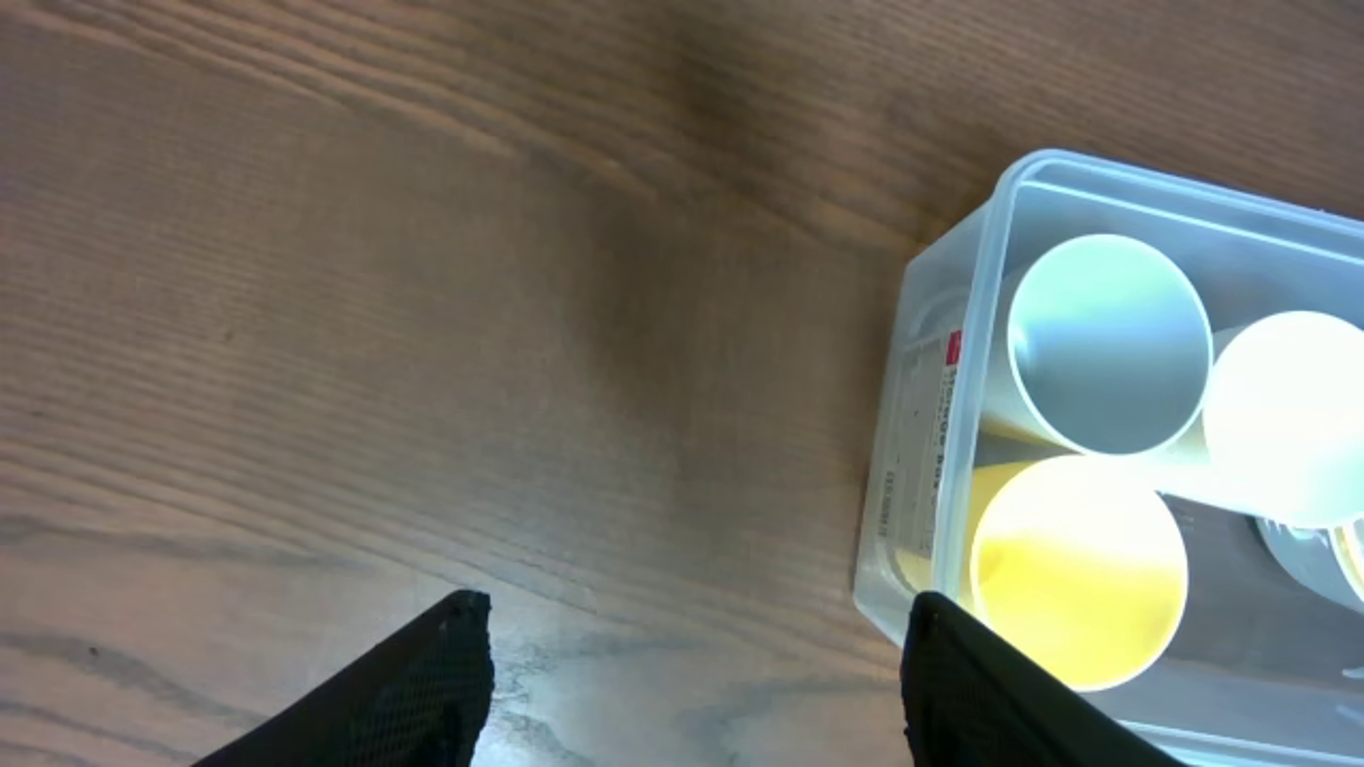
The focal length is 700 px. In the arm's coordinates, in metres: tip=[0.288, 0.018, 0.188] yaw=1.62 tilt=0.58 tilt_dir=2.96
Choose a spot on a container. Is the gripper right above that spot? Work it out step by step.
Container: pixel (1247, 699)
Spot straight below the gripper: (610, 515)
Offset right in the picture ≈ 0.300 m
Offset up in the picture ≈ -0.085 m
Picture right, in the arm's axes = (cos(yaw), sin(yaw)) = (cos(1.62), sin(1.62)) = (-0.049, 0.999)
Picture up, in the arm's axes = (-sin(yaw), cos(yaw)) = (-0.999, -0.049)
Move = offset right × picture right + offset up × picture up = 0.300 × (-0.049, 0.999) + (-0.085) × (-0.999, -0.049) = (0.070, 0.304) m
Goal = tip + move = (0.288, 0.018) + (0.070, 0.304) = (0.358, 0.322) m
Length of the move = √(0.070² + 0.304²) = 0.312 m
Lined up (within 0.02 m)? 0.312 ≥ 0.02, so no
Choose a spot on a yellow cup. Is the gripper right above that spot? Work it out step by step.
Yellow cup: pixel (1077, 563)
Spot straight below the gripper: (610, 515)
Offset right in the picture ≈ 0.161 m
Offset up in the picture ≈ -0.011 m
Picture right, in the arm's axes = (cos(yaw), sin(yaw)) = (cos(1.62), sin(1.62)) = (-0.049, 0.999)
Picture up, in the arm's axes = (-sin(yaw), cos(yaw)) = (-0.999, -0.049)
Move = offset right × picture right + offset up × picture up = 0.161 × (-0.049, 0.999) + (-0.011) × (-0.999, -0.049) = (0.003, 0.161) m
Goal = tip + move = (0.288, 0.018) + (0.003, 0.161) = (0.291, 0.179) m
Length of the move = √(0.003² + 0.161²) = 0.161 m
Lined up (within 0.02 m)? 0.161 ≥ 0.02, so no
